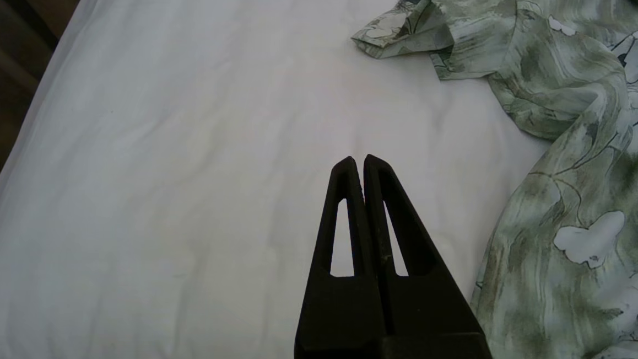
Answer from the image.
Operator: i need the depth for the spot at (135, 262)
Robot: Its depth is about 26.1 centimetres.
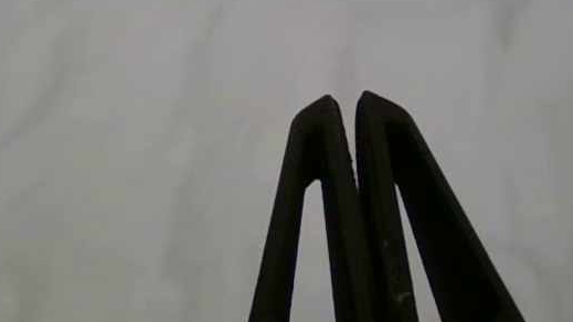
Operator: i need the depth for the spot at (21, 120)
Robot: Its depth is about 29.6 centimetres.
